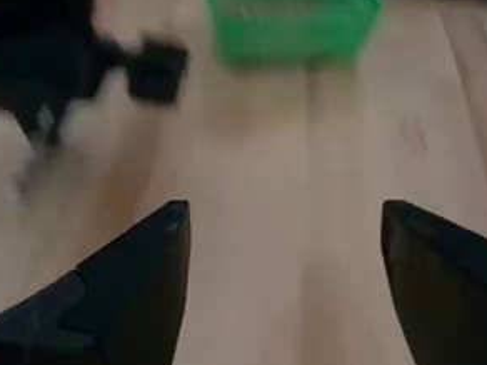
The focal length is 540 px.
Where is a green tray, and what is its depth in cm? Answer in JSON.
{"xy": [301, 32], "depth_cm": 46.5}
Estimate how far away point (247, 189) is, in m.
0.38
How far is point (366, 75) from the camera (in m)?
0.49
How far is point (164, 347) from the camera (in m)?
0.09
